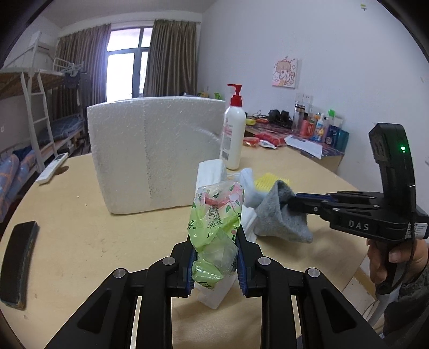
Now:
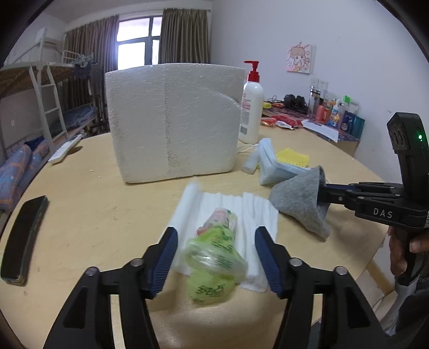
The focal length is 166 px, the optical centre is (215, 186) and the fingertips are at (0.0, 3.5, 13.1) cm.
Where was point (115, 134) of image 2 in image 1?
[99, 169]
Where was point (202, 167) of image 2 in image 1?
[183, 199]
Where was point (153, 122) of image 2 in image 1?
[134, 158]
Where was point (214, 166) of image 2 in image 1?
[194, 198]
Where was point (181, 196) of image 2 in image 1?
[164, 229]
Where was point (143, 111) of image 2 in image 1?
[125, 147]
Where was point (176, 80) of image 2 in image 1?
[156, 117]
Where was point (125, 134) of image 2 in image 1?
[108, 169]
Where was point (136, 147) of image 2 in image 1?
[120, 181]
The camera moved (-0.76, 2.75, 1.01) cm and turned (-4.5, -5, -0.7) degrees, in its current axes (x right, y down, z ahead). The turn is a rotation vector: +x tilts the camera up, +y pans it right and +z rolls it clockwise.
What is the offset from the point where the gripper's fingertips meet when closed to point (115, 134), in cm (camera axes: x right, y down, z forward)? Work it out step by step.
Same point in image 1: (99, 169)
Lens distortion: too large to triangulate
Depth ≈ 17.2 cm
Right of the camera ≈ -12.5 cm
Down from the camera ≈ -6.5 cm
From the fingertips = (right, down, depth) − fingertips = (-12.5, -6.5, 17.2) − (0.0, 3.5, 13.1) = (-12.5, -10.0, 4.1) cm
Between the fingers? no
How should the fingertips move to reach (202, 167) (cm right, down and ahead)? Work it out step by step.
Same point in image 1: (183, 199)
Lens distortion: small
With the camera's turn undone = (183, 199) rotated by (4.5, 5, 0.7) degrees = (198, 186)
Shift in y = 186 − 167 = 19 px
Pixels from centre = 186 − 186 = 0 px
Depth = (focal length × move down − pixels from centre × move ahead) ÷ shift = (166 × 2.75 − 0 × 1.01) ÷ 19 = (456.5 − 0) ÷ 19 = 456.5 ÷ 19 = 24.0 cm
Right of the camera = (x − centre x) × depth ÷ focal length = (202 − 215) × 24.0 ÷ 166 = -1.9 cm
Down from the camera = (y − centre y) × depth ÷ focal length = (167 − 186) × 24.0 ÷ 166 = -2.7 cm
From the fingertips = (right, down, depth) − fingertips = (-1.9, -2.7, 24.0) − (0.0, 3.5, 13.1) = (-1.9, -6.2, 10.9) cm
Between the fingers? no
